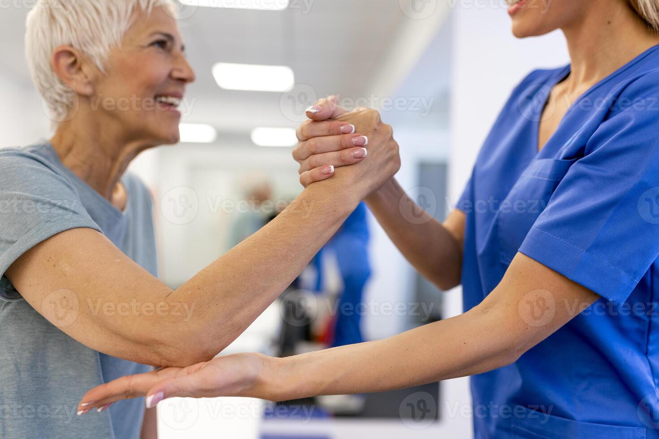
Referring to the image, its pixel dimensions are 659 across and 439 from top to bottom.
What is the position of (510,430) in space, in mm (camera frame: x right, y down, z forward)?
(349, 406, 974)

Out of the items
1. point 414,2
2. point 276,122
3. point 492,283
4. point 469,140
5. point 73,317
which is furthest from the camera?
point 276,122

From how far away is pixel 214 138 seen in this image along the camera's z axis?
8625mm

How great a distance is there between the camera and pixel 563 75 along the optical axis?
115 cm

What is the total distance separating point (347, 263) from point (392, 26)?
1.94m

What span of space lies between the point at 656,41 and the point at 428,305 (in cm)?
571

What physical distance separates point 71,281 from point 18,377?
272 millimetres

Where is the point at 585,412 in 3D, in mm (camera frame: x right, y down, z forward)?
(437, 331, 864)

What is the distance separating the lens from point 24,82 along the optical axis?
5543 mm

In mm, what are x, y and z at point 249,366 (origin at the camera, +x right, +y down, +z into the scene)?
(-129, 235, 810)

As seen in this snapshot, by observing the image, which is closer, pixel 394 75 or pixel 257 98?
pixel 394 75

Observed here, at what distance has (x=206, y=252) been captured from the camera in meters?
9.31

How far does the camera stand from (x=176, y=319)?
778 millimetres

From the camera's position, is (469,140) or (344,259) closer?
(469,140)

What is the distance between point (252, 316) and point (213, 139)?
835 cm

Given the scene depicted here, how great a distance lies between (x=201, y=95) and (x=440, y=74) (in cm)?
368

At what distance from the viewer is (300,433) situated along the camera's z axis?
10.5ft

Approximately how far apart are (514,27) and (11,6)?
12.9 ft

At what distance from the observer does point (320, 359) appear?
2.79 feet

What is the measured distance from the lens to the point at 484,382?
42.7 inches

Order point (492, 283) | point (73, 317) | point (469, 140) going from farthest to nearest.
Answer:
point (469, 140) → point (492, 283) → point (73, 317)

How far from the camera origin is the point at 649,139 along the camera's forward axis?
753 mm

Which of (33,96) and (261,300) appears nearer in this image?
(261,300)
